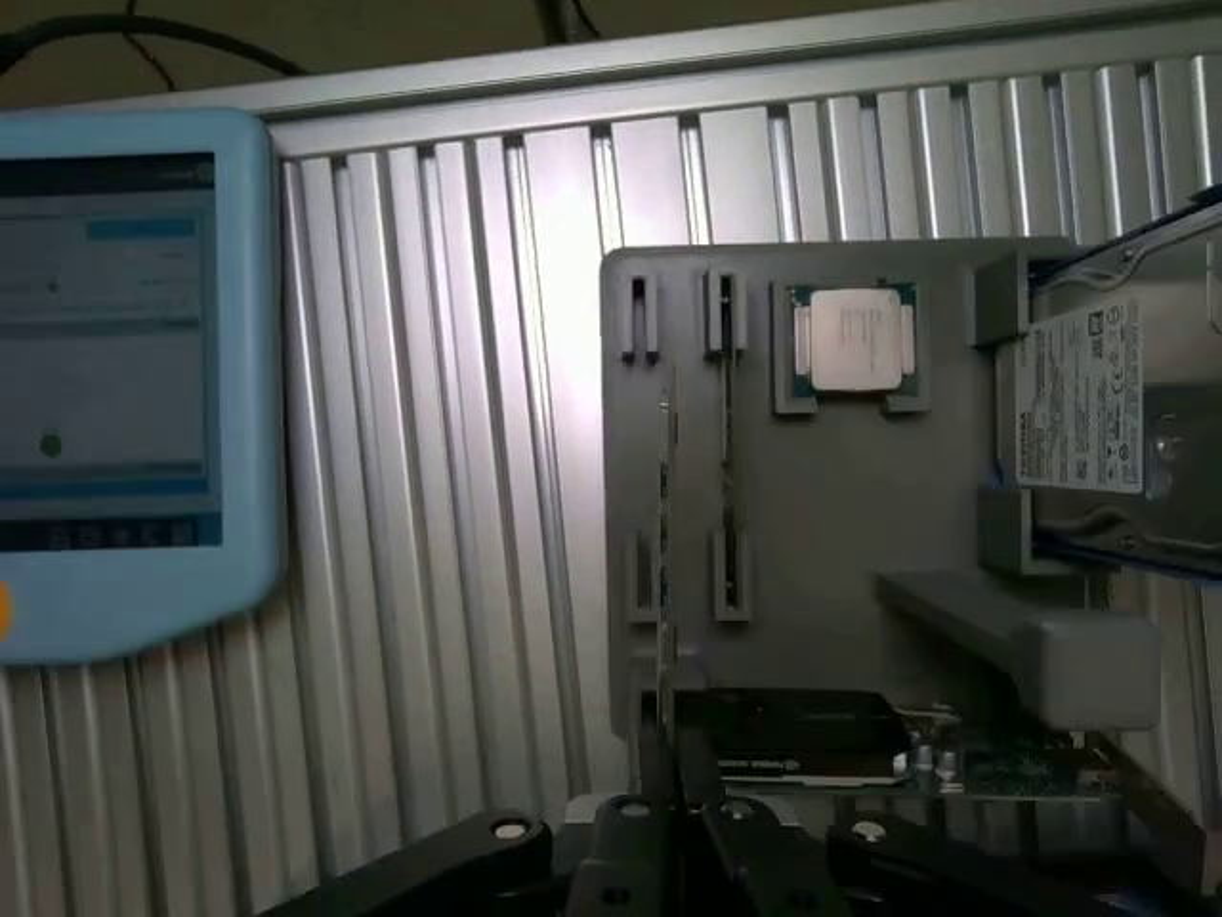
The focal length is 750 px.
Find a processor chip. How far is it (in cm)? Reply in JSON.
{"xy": [854, 341], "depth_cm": 31.1}
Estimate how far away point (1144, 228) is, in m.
0.228
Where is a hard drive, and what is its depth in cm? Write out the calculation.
Pixel: (1098, 411)
Edge pixels: (1109, 243), (1109, 558)
Apparent size = 558 - 243 = 315 px
Real size ~ 10.4 cm
Distance from the camera = focal length * real size / apparent size = 750 * 10.4 / 315 = 24.8 cm
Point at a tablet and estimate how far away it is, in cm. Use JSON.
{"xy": [115, 363], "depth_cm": 31.1}
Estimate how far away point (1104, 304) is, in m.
0.242
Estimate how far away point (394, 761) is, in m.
0.341
